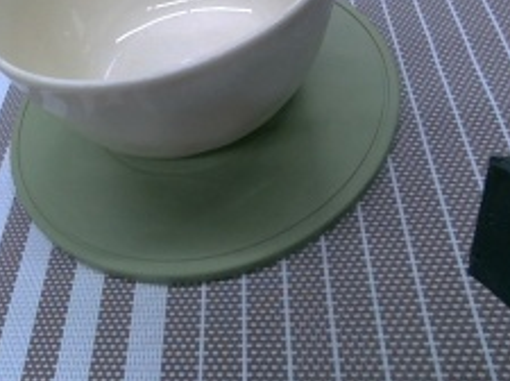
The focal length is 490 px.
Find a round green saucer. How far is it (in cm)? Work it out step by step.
Location: (191, 218)
Edges: (34, 222), (398, 102)
Size in pixels = √((398 - 34)² + (222 - 102)²) = 383 px
Real size ≈ 14.1 cm
Depth = focal length × real size / size in pixels = 490 × 14.1 / 383 = 18.0 cm
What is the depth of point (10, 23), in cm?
17.2
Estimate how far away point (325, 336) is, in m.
0.141
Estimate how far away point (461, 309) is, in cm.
13.7
